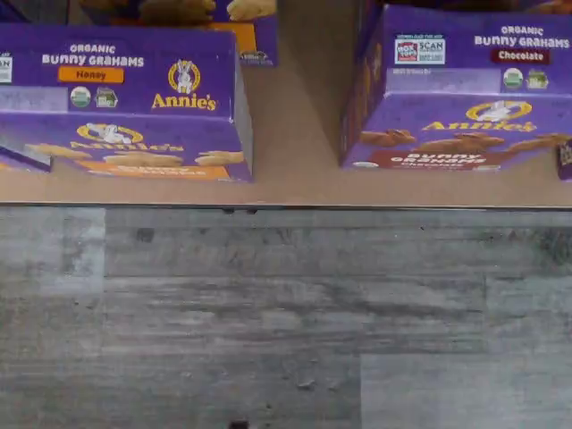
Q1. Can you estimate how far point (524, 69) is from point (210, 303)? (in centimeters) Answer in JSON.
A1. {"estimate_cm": 35.5}

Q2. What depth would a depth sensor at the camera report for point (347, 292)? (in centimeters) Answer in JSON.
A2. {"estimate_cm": 52.7}

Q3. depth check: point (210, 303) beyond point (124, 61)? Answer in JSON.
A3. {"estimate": true}

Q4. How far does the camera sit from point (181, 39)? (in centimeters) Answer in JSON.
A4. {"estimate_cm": 26.7}

